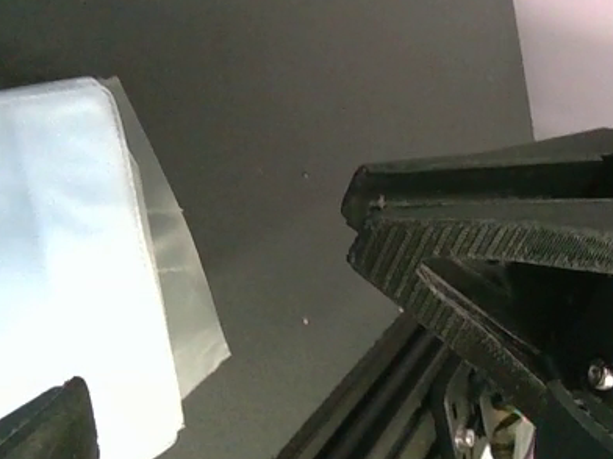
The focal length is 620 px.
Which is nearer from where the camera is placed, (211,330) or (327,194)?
(211,330)

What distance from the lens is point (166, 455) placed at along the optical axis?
0.617 feet

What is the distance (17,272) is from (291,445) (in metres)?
0.14

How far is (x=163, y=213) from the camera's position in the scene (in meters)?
0.19

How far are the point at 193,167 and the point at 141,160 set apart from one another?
0.073 ft

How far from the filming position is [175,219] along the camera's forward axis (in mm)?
194

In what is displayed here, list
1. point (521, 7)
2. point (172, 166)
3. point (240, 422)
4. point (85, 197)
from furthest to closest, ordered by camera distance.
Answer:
point (521, 7)
point (240, 422)
point (172, 166)
point (85, 197)

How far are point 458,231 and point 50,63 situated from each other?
0.11m

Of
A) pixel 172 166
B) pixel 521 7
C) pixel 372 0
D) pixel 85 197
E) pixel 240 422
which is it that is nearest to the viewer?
pixel 85 197

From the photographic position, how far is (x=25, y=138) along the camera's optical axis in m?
0.14

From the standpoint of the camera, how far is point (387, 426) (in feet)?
1.00

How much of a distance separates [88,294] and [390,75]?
0.23 meters

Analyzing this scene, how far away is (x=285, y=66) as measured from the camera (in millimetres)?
251

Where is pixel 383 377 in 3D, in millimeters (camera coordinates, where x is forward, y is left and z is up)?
(313, -39, -75)

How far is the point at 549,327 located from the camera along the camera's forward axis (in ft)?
0.52

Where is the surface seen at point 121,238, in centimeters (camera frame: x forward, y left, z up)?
(15.8, 4.7, -0.2)

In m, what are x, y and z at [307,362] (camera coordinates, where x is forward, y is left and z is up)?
(0.254, 0.000, -0.055)

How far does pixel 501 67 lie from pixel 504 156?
1.306 feet

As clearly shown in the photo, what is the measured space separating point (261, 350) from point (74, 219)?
10.2 cm

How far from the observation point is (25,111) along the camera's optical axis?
13.8cm

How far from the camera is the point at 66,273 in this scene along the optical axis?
14.7 cm

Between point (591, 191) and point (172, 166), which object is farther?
point (172, 166)
